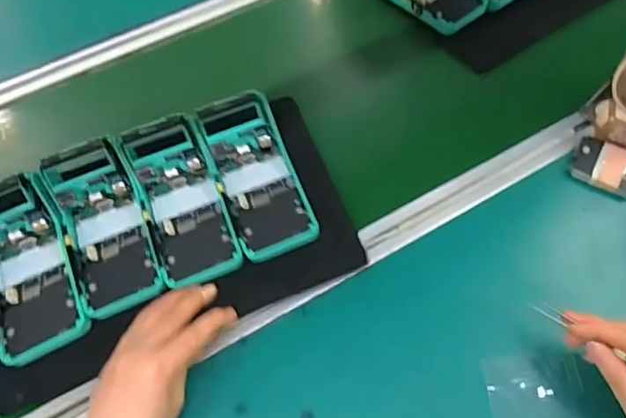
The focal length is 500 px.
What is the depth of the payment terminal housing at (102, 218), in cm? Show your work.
Opposite edges: (77, 146), (133, 307)
Actual span ≈ 16.8 cm
Apparent span = √((133 − 77)² + (307 − 146)²) = 170 px
Depth = focal length × actual span / apparent span = 500 × 16.8 / 170 = 49.4 cm
